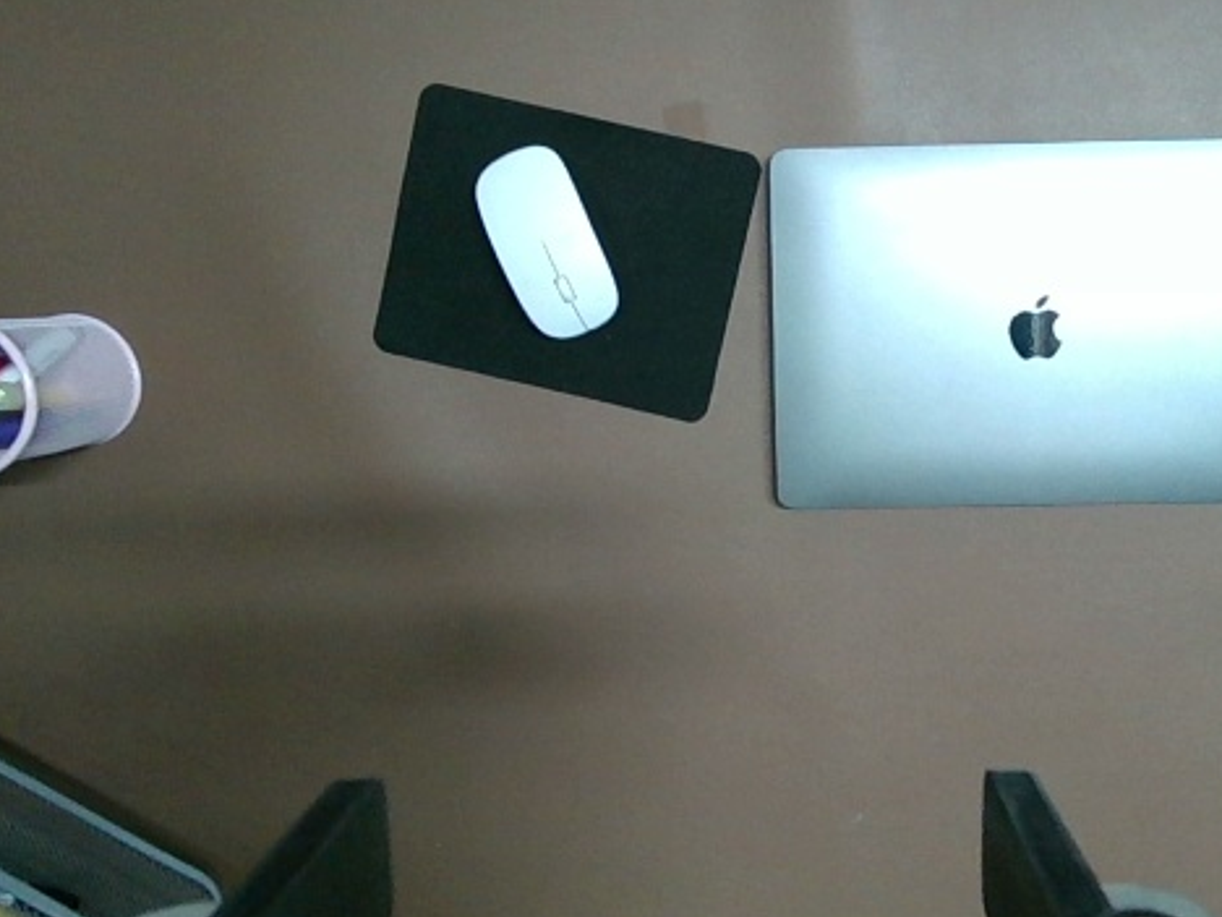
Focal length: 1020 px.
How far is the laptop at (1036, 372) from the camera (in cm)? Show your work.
Real span ≈ 20.9 cm
Endpoints: (1032, 146), (1039, 503)
Apparent span = √((1039 − 1032)² + (503 − 146)²) = 357 px
Depth = focal length × real span / apparent span = 1020 × 20.9 / 357 = 59.7 cm
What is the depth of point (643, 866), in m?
0.641
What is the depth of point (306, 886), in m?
0.123
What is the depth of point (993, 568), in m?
0.611
